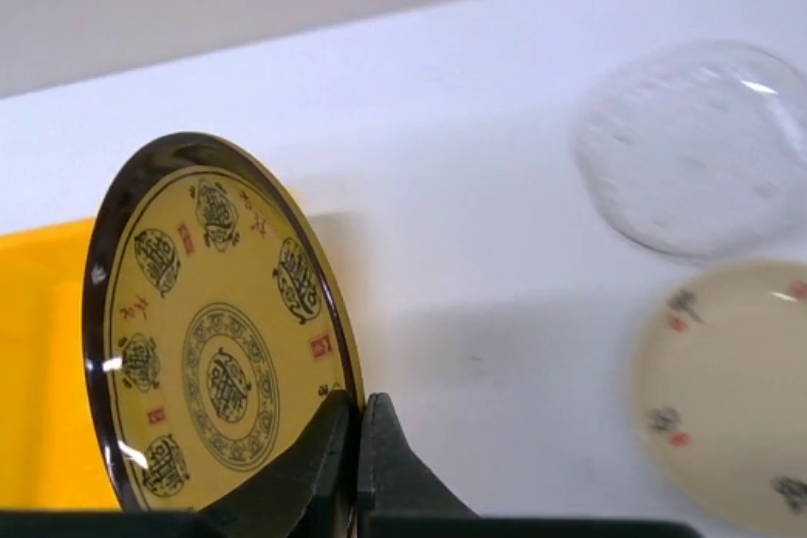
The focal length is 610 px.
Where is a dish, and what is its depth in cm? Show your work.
Position in the image: (749, 368)
Opposite edges: (748, 263), (748, 526)
Apparent size = 526 - 263 = 263 px
Actual size ~ 14.7 cm
Depth = focal length * actual size / apparent size = 610 * 14.7 / 263 = 34.1 cm
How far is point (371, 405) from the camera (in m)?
0.131
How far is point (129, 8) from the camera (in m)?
0.462
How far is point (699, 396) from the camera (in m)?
0.343
